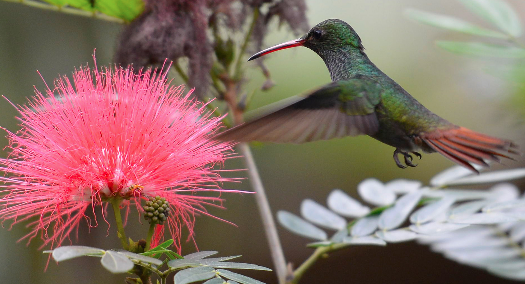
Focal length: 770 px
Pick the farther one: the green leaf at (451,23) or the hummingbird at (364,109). green leaf
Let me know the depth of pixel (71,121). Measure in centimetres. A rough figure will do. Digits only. 22
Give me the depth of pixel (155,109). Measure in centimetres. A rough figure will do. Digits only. 22
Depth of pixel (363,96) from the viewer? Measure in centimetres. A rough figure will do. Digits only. 25
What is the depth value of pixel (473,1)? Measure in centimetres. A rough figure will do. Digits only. 30
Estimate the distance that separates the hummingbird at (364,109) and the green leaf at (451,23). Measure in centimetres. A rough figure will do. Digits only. 7
